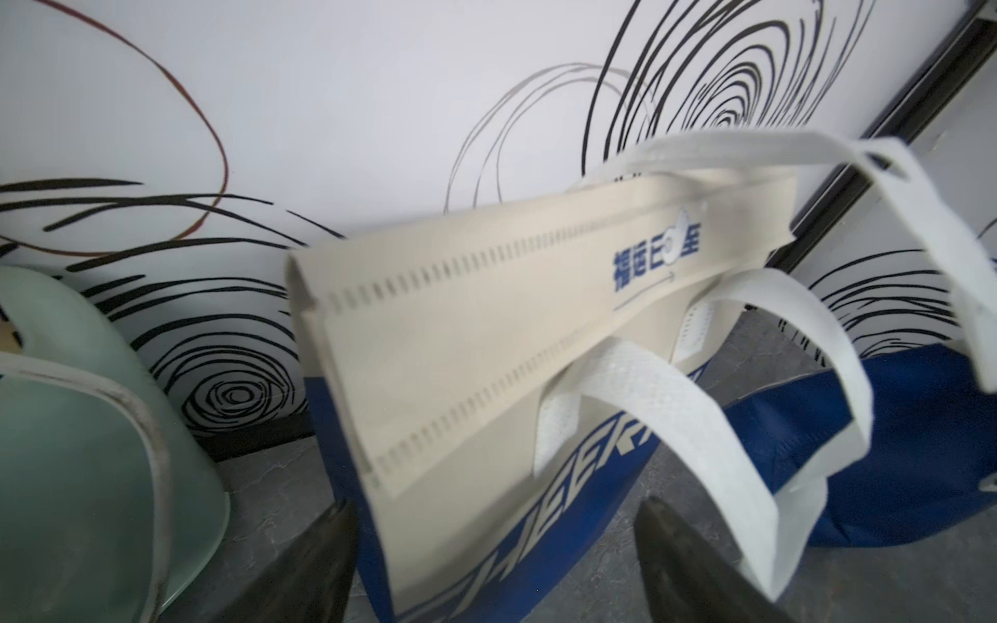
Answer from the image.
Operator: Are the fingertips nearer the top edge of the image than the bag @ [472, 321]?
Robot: no
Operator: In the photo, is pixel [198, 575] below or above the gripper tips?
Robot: below
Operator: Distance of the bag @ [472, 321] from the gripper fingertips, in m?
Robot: 0.058
